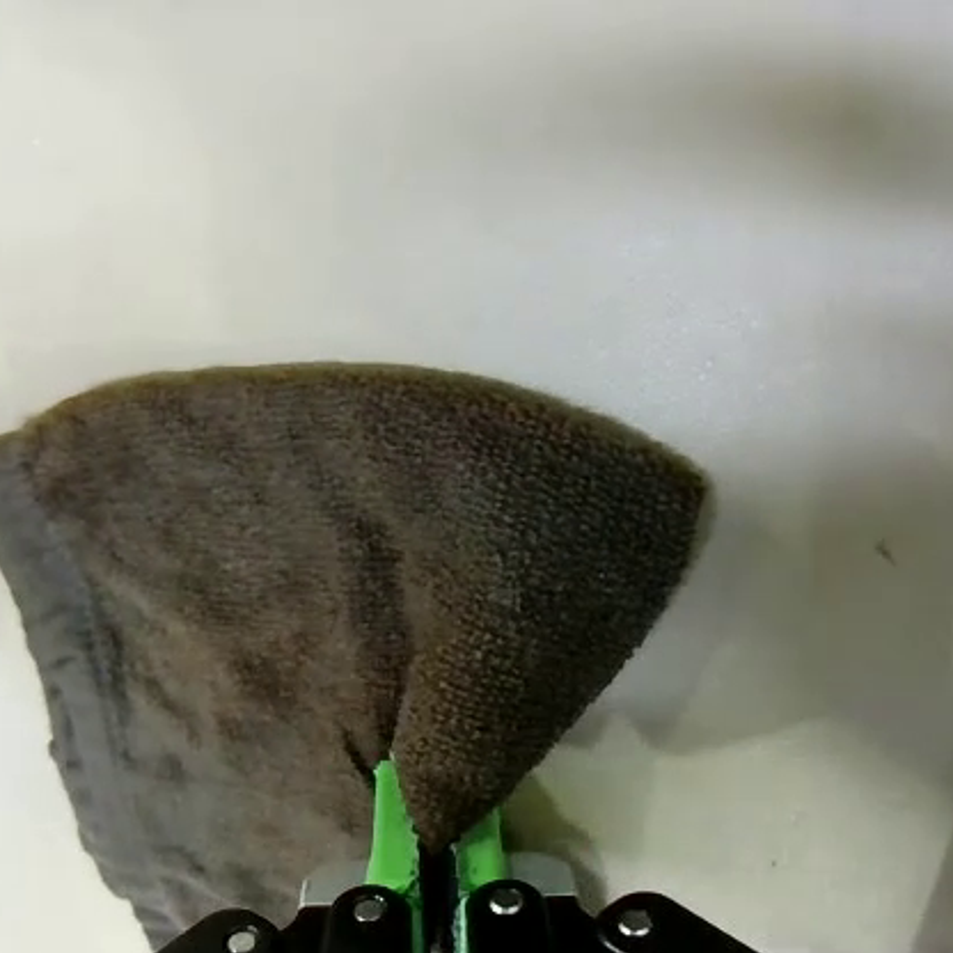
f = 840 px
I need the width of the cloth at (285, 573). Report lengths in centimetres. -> Approximately 8.3 cm.
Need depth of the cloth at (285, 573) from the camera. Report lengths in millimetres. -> Approximately 153 mm.
